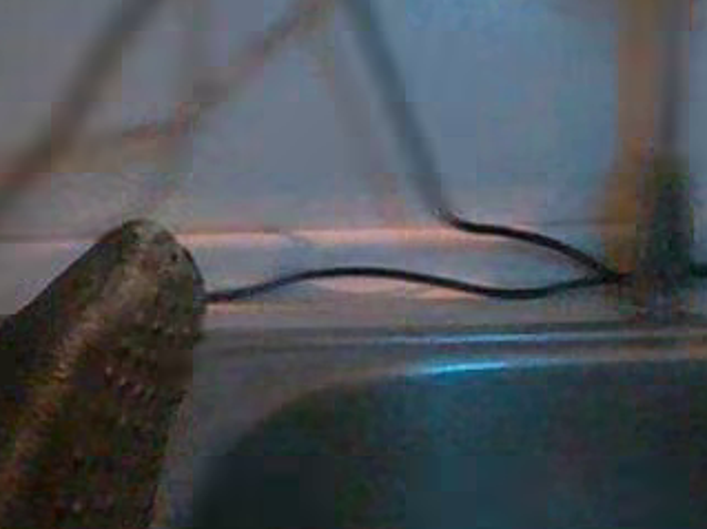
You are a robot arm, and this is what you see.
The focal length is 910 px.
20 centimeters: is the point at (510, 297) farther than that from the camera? Yes
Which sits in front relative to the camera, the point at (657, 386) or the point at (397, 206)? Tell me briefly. The point at (657, 386), it seems.
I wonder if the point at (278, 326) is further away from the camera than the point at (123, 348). Yes
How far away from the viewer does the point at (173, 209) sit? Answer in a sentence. That's 51.8 centimeters.
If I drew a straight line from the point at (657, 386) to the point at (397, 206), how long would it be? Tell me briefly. About 17.4 centimeters.
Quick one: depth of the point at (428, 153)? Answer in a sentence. I'd estimate 50.7 centimeters.
